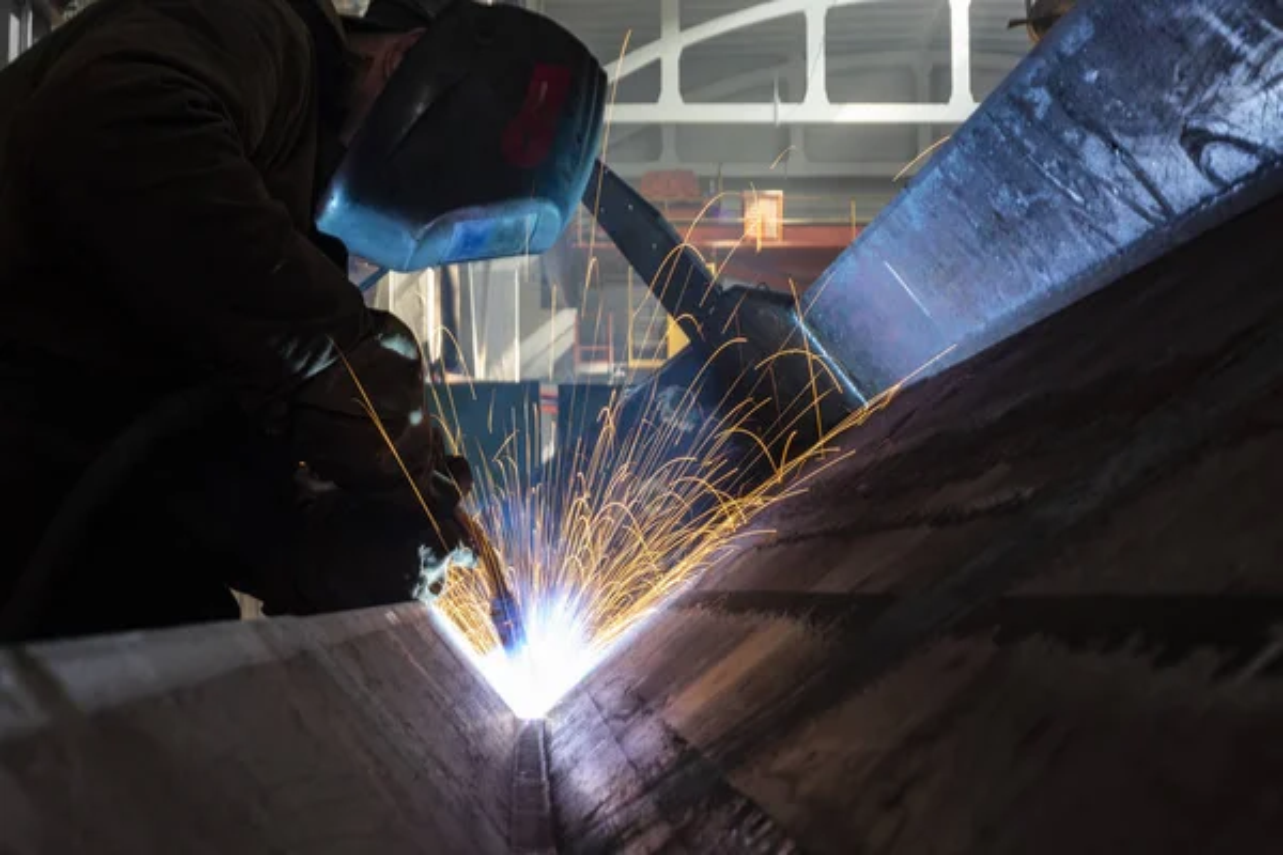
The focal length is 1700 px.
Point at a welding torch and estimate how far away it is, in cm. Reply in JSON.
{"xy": [497, 586], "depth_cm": 145.9}
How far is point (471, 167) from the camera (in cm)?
123.1
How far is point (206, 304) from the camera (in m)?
1.102
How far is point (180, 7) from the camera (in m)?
1.106
